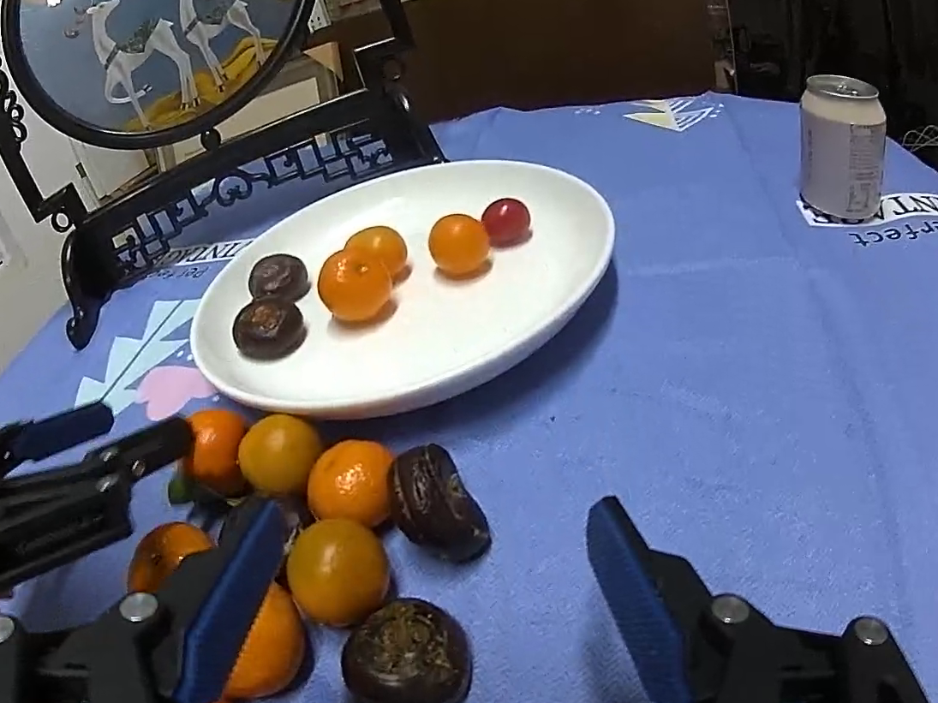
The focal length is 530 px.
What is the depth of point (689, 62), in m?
0.841
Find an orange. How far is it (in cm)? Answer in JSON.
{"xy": [335, 569], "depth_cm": 15.9}
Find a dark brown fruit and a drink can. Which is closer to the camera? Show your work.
Dark brown fruit: at (434, 511), depth ≈ 16.7 cm
Drink can: at (839, 110), depth ≈ 22.2 cm
Compare the depths: 16.7 < 22.2
Closer: dark brown fruit
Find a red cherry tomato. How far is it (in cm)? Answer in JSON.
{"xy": [506, 217], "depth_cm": 31.0}
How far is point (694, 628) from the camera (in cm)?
7.0
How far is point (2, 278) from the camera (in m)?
0.999
